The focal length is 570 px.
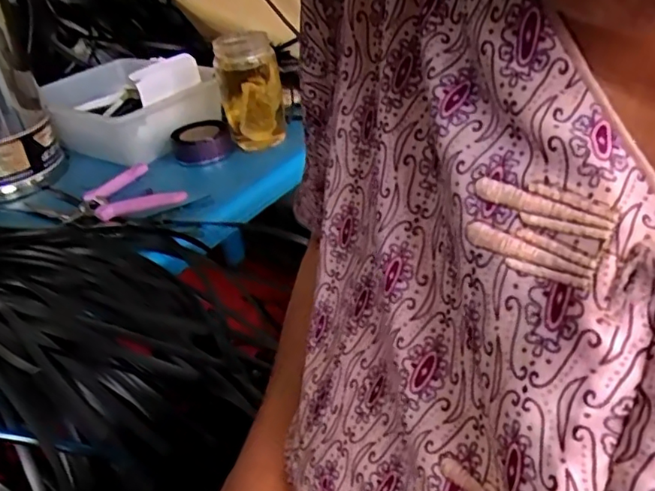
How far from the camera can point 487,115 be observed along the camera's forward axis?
162mm

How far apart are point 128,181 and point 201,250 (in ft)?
0.607

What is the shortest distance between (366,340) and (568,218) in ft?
0.340

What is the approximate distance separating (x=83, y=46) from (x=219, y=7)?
0.311 metres

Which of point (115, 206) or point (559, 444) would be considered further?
point (115, 206)

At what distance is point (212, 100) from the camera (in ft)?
2.741

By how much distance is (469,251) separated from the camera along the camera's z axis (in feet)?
0.506

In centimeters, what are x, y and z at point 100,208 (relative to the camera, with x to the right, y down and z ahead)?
(-25.3, -4.1, 63.7)

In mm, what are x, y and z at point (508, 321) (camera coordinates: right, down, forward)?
(45, 19, 142)

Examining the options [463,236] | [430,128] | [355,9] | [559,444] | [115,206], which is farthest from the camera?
[115,206]

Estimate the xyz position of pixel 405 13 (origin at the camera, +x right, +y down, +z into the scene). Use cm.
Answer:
(2.8, -8.3, 20.4)

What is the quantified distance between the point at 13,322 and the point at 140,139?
34.6cm

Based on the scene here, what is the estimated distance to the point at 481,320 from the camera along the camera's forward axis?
151 millimetres

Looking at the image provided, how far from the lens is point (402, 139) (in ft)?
0.662

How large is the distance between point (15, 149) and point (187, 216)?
268 millimetres

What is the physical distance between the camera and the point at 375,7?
222 mm

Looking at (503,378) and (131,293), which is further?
(131,293)

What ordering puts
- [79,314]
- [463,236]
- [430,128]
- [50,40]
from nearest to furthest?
[463,236] < [430,128] < [79,314] < [50,40]

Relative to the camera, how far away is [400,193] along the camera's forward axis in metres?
0.200

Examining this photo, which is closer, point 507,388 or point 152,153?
point 507,388

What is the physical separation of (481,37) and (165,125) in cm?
68.7

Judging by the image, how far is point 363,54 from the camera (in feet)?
0.748

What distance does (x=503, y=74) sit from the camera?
151 millimetres
